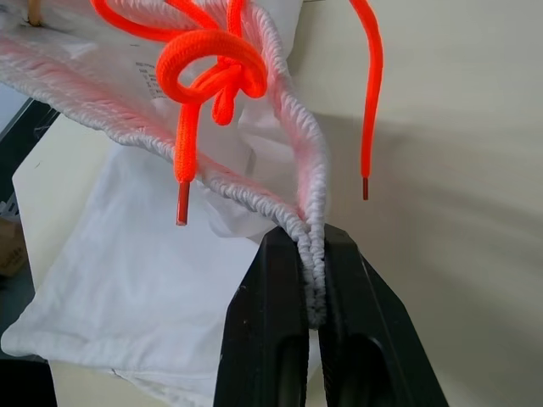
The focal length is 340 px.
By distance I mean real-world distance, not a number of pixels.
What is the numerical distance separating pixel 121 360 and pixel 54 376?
8.2 cm

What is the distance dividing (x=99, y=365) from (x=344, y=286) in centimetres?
20.8

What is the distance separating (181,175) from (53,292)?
273mm

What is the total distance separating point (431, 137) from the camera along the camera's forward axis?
0.15 m

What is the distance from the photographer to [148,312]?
20.9 centimetres

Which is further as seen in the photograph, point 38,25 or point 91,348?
point 91,348

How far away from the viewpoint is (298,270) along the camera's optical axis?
0.218ft

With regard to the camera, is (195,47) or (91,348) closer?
(195,47)

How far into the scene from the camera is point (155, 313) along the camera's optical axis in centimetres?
20.5

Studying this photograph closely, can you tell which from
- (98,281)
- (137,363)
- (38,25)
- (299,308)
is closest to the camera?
(299,308)

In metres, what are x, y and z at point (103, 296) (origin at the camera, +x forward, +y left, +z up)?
(0.245, 0.121, -0.069)

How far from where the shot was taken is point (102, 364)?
20.7 centimetres

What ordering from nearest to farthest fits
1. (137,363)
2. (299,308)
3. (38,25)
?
(299,308) < (38,25) < (137,363)

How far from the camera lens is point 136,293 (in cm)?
22.5

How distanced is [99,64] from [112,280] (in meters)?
0.17

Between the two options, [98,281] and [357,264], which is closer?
[357,264]

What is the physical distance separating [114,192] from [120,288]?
0.10m

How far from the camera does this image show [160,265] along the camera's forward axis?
0.23 m

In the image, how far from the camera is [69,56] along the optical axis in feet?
0.40

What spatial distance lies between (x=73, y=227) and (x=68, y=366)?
145 millimetres

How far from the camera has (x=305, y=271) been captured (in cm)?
7.0

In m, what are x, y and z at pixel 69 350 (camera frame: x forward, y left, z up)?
(0.234, 0.140, -0.105)

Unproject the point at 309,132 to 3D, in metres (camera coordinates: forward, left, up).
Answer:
(0.089, -0.011, 0.019)
